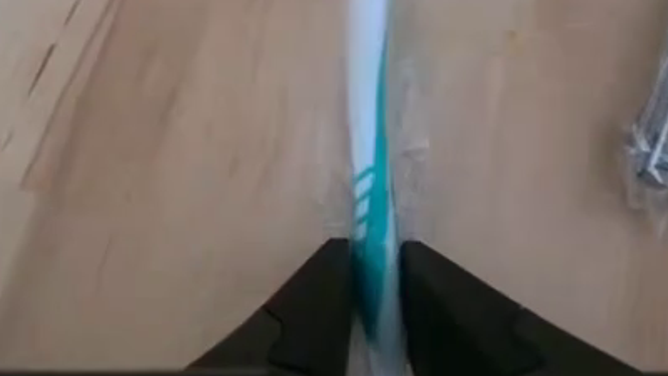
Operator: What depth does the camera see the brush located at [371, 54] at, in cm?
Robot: About 12.2 cm
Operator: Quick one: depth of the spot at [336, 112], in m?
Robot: About 0.119 m
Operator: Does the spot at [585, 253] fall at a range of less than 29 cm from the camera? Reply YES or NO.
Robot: YES
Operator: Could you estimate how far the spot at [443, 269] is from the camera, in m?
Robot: About 0.090 m
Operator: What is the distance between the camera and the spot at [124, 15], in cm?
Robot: About 11.7 cm
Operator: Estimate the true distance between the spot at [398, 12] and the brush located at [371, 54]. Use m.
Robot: About 0.013 m
